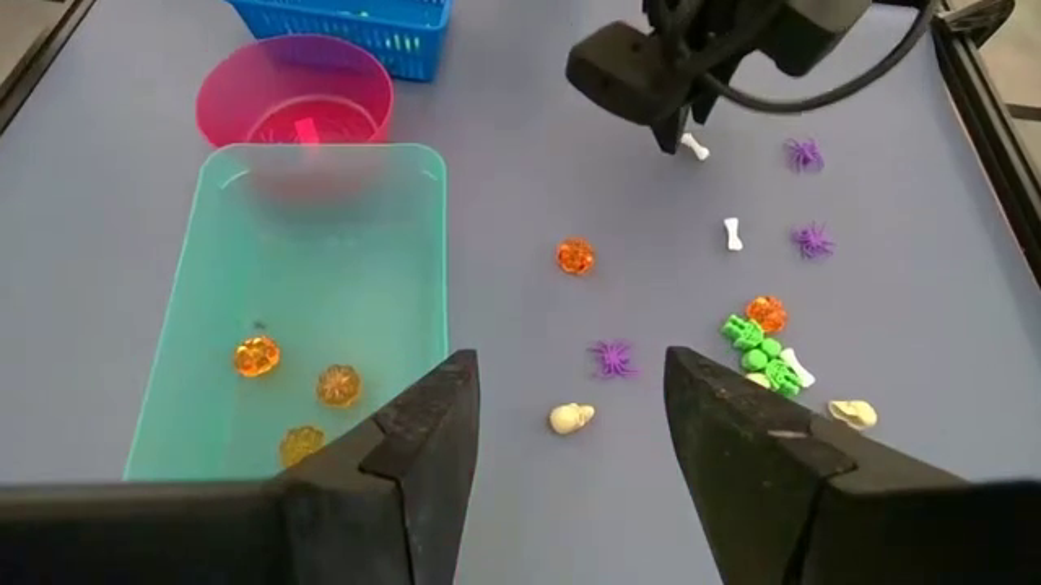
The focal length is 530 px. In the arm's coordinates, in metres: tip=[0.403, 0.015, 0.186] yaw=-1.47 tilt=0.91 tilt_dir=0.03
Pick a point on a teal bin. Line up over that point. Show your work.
Teal bin: pixel (197, 408)
Spot straight below the gripper: (508, 517)
Error right in the image ≈ -0.155 m
Error up in the image ≈ 0.042 m
Image right, in the arm's axes = (cos(yaw), sin(yaw)) = (cos(-1.47), sin(-1.47)) = (0.101, -0.995)
Image up, in the arm's axes = (-sin(yaw), cos(yaw)) = (0.995, 0.101)
Move = error right * image right + error up * image up = -0.155 * (0.101, -0.995) + 0.042 * (0.995, 0.101) = (0.026, 0.158) m
New position = tip + move = (0.403, 0.015) + (0.026, 0.158) = (0.429, 0.173) m
Distance to move = sqrt(0.026^2 + 0.158^2) = 0.160 m
Lined up to begin with (within 0.02 m)? 0.160 >= 0.02, so no
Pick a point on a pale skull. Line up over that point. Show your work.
Pale skull: pixel (568, 421)
Spot straight below the gripper: (508, 517)
Error right in the image ≈ 0.031 m
Error up in the image ≈ 0.046 m
Image right, in the arm's axes = (cos(yaw), sin(yaw)) = (cos(-1.47), sin(-1.47)) = (0.101, -0.995)
Image up, in the arm's axes = (-sin(yaw), cos(yaw)) = (0.995, 0.101)
Move = error right * image right + error up * image up = 0.031 * (0.101, -0.995) + 0.046 * (0.995, 0.101) = (0.049, -0.026) m
New position = tip + move = (0.403, 0.015) + (0.049, -0.026) = (0.452, -0.011) m
Distance to move = sqrt(0.049^2 + (-0.026)^2) = 0.055 m
Lined up to begin with (within 0.02 m)? 0.055 >= 0.02, so no
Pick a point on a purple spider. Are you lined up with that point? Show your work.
Purple spider: pixel (614, 358)
Spot straight below the gripper: (508, 517)
Error right in the image ≈ 0.060 m
Error up in the image ≈ 0.087 m
Image right, in the arm's axes = (cos(yaw), sin(yaw)) = (cos(-1.47), sin(-1.47)) = (0.101, -0.995)
Image up, in the arm's axes = (-sin(yaw), cos(yaw)) = (0.995, 0.101)
Move = error right * image right + error up * image up = 0.060 * (0.101, -0.995) + 0.087 * (0.995, 0.101) = (0.093, -0.051) m
New position = tip + move = (0.403, 0.015) + (0.093, -0.051) = (0.496, -0.036) m
Distance to move = sqrt(0.093^2 + (-0.051)^2) = 0.106 m
Lined up (within 0.02 m)? 0.106 >= 0.02, so no
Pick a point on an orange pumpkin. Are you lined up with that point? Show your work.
Orange pumpkin: pixel (573, 257)
Spot straight below the gripper: (508, 517)
Error right in the image ≈ 0.039 m
Error up in the image ≈ 0.154 m
Image right, in the arm's axes = (cos(yaw), sin(yaw)) = (cos(-1.47), sin(-1.47)) = (0.101, -0.995)
Image up, in the arm's axes = (-sin(yaw), cos(yaw)) = (0.995, 0.101)
Move = error right * image right + error up * image up = 0.039 * (0.101, -0.995) + 0.154 * (0.995, 0.101) = (0.157, -0.023) m
New position = tip + move = (0.403, 0.015) + (0.157, -0.023) = (0.560, -0.008) m
Distance to move = sqrt(0.157^2 + (-0.023)^2) = 0.159 m
Lined up (within 0.02 m)? 0.159 >= 0.02, so no
